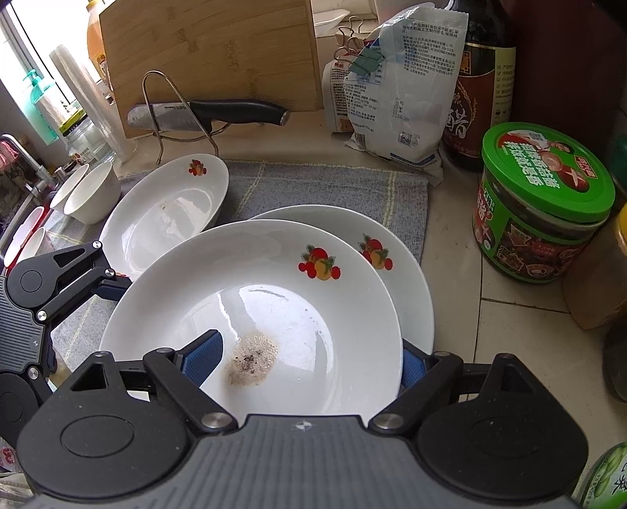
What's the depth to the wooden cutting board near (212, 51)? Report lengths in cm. 25.0
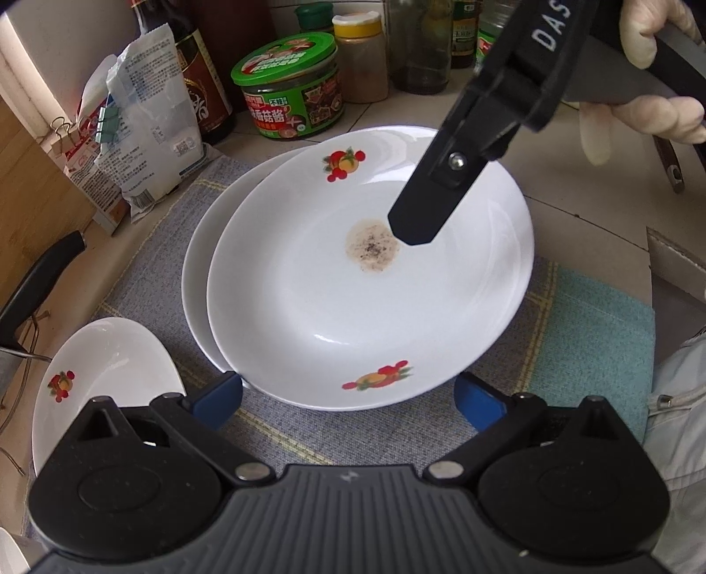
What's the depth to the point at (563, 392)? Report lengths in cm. 15.9
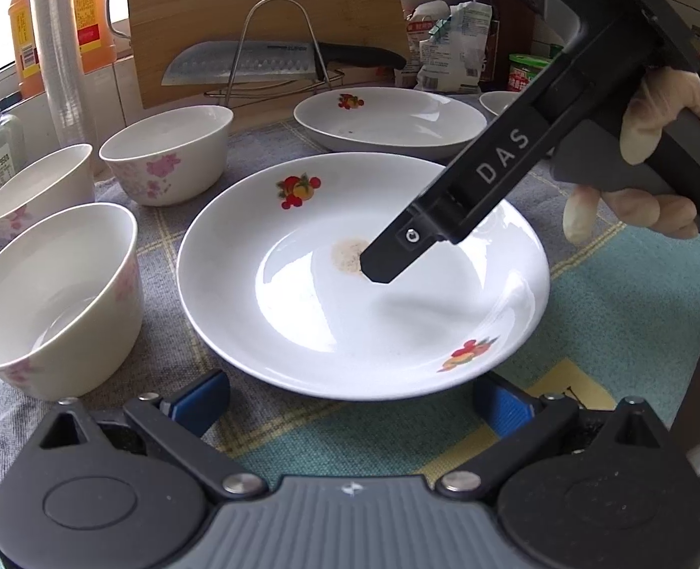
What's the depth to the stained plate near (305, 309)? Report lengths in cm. 17.4
